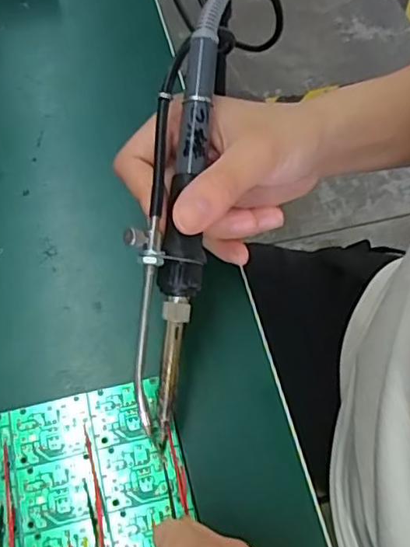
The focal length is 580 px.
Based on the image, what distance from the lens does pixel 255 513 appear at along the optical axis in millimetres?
250

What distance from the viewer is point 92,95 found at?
365mm

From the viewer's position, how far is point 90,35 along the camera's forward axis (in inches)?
15.66

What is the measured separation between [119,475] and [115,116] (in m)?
0.218

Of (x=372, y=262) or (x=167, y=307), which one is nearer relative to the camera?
(x=167, y=307)

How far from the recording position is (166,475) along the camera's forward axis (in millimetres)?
246

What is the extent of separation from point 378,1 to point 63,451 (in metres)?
1.650

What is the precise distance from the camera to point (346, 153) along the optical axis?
31.9 centimetres

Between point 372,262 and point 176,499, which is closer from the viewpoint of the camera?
point 176,499

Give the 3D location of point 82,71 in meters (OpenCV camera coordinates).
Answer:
(-0.083, -0.137, 0.379)

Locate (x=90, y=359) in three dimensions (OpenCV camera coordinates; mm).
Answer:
(-56, 42, 281)

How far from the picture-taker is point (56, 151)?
33.9 cm

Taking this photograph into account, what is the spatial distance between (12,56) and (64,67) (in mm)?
36

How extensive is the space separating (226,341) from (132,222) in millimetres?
87

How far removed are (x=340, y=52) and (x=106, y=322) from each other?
4.547 ft

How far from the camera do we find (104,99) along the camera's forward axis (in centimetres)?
36.3

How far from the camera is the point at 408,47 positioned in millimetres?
1490

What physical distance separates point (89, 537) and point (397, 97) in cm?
26.7

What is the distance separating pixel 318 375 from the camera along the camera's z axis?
48.2cm

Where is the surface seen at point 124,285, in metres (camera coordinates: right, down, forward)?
(-0.043, 0.006, 0.299)
